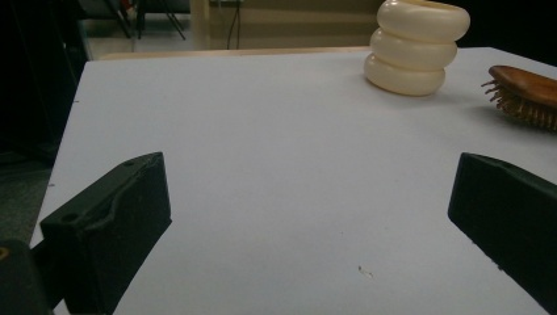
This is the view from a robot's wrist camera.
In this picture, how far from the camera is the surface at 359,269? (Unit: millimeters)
148
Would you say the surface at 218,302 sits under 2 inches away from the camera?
No.
